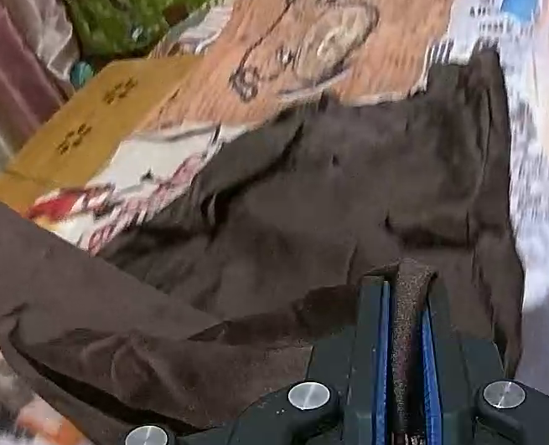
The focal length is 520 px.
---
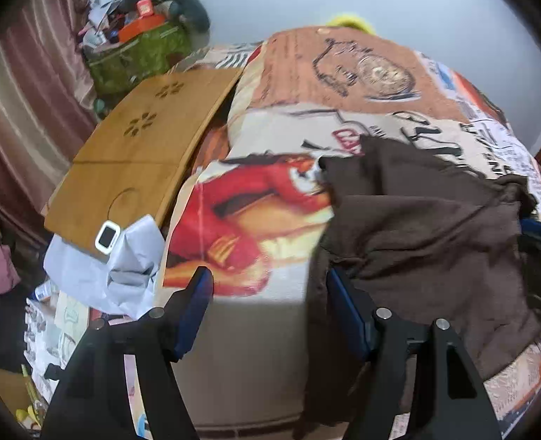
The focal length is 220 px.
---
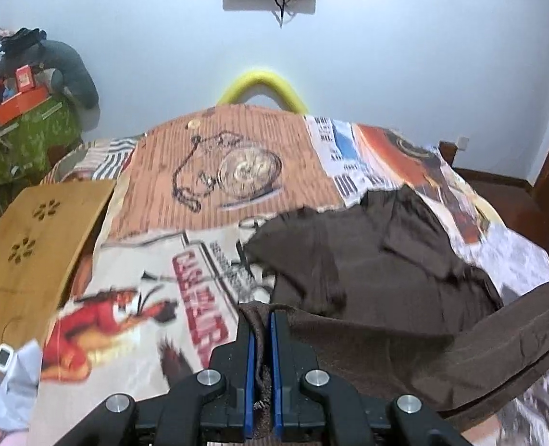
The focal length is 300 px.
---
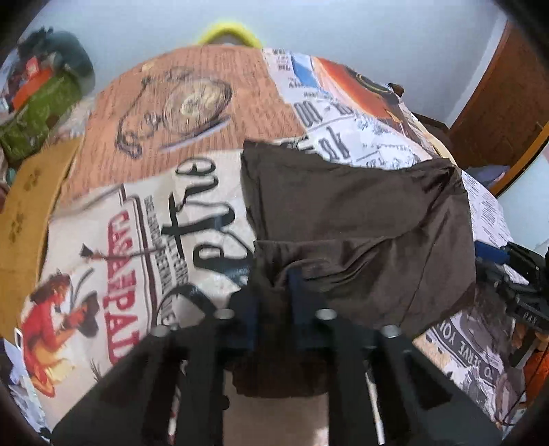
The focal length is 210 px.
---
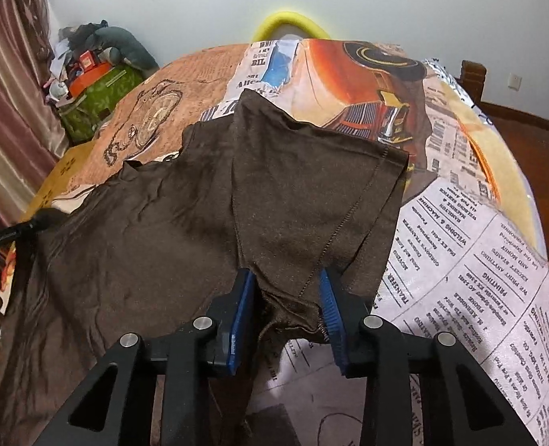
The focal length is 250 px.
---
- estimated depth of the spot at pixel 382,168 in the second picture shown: 5 inches
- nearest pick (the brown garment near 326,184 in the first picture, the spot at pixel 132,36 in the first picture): The brown garment near 326,184 in the first picture
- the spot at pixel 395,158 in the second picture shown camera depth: 6 inches
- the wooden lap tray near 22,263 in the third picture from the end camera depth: 17 inches
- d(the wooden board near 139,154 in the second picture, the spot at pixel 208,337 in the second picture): 13 inches
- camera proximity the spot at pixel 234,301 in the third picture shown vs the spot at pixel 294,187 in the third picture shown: The spot at pixel 234,301 in the third picture shown
